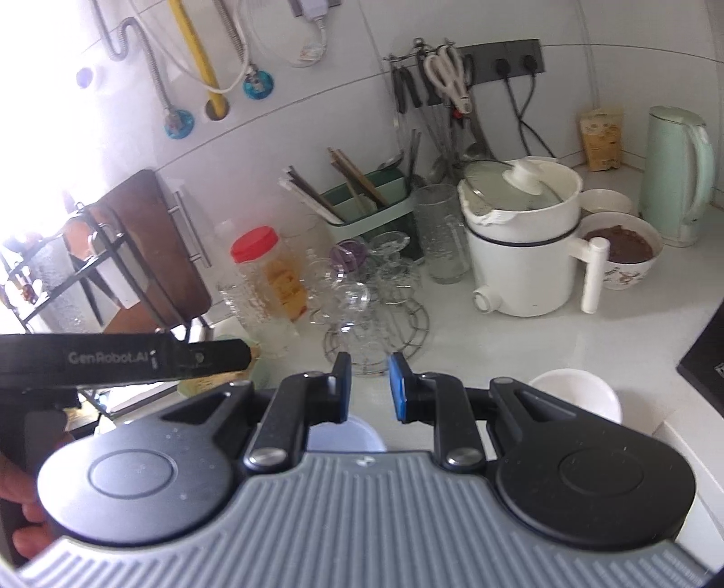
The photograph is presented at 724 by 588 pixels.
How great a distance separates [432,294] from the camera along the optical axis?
0.555 m

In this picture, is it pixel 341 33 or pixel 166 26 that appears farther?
pixel 341 33

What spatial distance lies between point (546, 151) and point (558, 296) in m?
0.495

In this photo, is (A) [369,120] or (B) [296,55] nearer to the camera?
(B) [296,55]

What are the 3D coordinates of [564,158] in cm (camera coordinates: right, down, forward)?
(52.6, -32.4, 73.9)

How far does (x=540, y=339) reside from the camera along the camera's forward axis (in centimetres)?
40.8

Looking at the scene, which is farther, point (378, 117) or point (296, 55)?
point (378, 117)

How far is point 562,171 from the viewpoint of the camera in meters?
0.403

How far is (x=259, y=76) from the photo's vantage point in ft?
1.536

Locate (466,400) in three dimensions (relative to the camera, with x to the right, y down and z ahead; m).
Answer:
(0.026, 0.031, 0.080)

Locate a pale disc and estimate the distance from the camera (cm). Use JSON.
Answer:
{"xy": [348, 434], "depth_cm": 36.0}

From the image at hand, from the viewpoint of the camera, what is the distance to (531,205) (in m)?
0.366

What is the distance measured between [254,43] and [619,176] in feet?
2.948

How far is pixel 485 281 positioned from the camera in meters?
0.454

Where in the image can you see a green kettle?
(676,177)

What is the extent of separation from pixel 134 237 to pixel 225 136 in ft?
0.807

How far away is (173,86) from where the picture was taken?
431 millimetres

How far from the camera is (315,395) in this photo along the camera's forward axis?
9.4 centimetres

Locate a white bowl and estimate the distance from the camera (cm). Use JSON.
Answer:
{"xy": [583, 393], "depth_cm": 29.6}

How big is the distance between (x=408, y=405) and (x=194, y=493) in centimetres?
6.6
